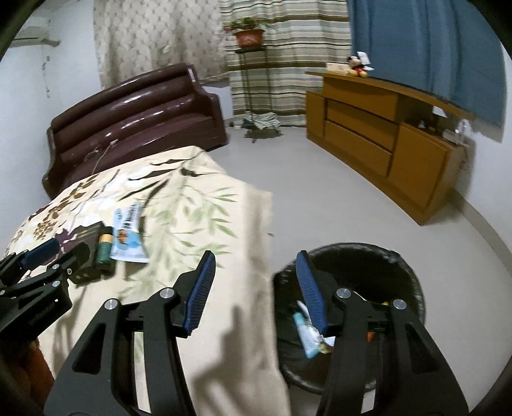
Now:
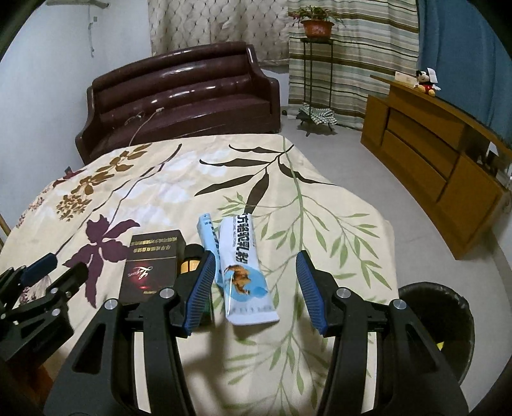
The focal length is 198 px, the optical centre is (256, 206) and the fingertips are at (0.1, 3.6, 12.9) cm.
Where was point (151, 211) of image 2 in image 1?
[92, 217]
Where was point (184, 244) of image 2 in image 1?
[104, 228]
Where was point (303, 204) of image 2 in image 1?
[182, 191]
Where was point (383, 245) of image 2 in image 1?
[238, 206]
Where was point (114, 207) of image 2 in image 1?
[71, 221]
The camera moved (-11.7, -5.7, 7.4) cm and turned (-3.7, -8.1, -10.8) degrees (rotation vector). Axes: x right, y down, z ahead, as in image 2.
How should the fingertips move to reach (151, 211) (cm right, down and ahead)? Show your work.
In image 1: (92, 217)
Lens distortion: too large to triangulate
Depth by eye ≈ 22.7 cm
Right of the camera ≈ -13.3 cm
Down from the camera ≈ 0.6 cm
From the fingertips = (right, down, depth) - fingertips = (-13.3, 0.6, 22.7) - (0.1, 3.6, 12.9) = (-13.4, -3.0, 9.8) cm
Is that point where the fingertips would close? no
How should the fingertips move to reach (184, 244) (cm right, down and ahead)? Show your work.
In image 1: (104, 228)
Lens distortion: large, but it mostly cancels out here
Without the rotation = (104, 228) rotated by (3.7, 8.1, 10.8) degrees = (144, 190)
Shift in y = 190 - 244 = -54 px
Pixels from centre = 190 - 206 = -16 px
Depth = (focal length * move down - pixels from centre * move ahead) / shift = (198 * (-5.7) - (-16) * 7.4) / (-54) = (-1128.6 - (-118.4)) / (-54) = -1010.2 / (-54) = 18.7 cm
Right of the camera ≈ -7.2 cm
Down from the camera ≈ 3.8 cm
From the fingertips = (right, down, depth) - fingertips = (-7.2, 3.8, 18.7) - (0.1, 3.6, 12.9) = (-7.3, 0.2, 5.8) cm
Is that point where the fingertips would close? no
